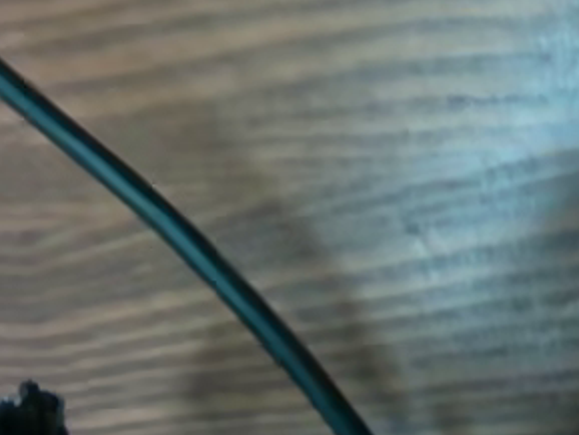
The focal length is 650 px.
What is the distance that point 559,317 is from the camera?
0.103 metres

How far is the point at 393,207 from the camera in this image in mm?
115

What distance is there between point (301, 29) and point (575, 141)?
0.054 meters

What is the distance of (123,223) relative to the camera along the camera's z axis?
0.140m

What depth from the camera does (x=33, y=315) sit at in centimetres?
15.1

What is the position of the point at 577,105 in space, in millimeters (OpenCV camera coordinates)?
(47, -18, 100)

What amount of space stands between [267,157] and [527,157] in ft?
0.159

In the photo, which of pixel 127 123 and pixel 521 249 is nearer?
pixel 521 249

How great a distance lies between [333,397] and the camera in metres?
0.106

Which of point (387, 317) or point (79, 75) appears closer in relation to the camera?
point (387, 317)

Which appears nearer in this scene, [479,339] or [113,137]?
[479,339]

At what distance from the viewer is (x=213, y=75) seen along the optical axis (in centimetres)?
13.0

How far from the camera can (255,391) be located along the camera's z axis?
128mm

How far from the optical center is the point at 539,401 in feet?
0.342

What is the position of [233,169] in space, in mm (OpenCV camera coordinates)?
(-10, -9, 129)

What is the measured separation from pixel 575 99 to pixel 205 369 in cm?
8.6

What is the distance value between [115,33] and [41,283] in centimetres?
5.5

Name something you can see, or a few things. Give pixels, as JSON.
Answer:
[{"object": "long thin black charger cable", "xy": [151, 209]}]
